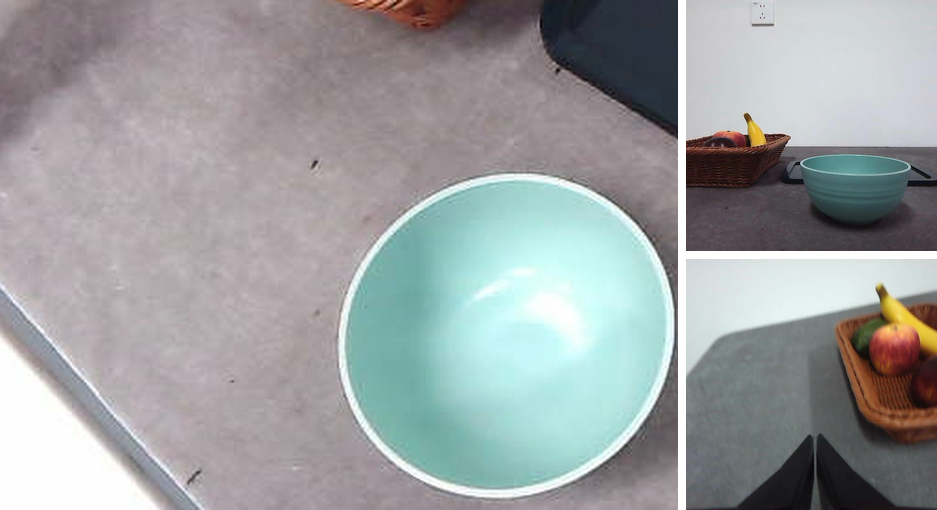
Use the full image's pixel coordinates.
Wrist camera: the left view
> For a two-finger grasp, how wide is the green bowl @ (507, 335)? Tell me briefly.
For the green bowl @ (507, 335), the width is 11.6 centimetres.
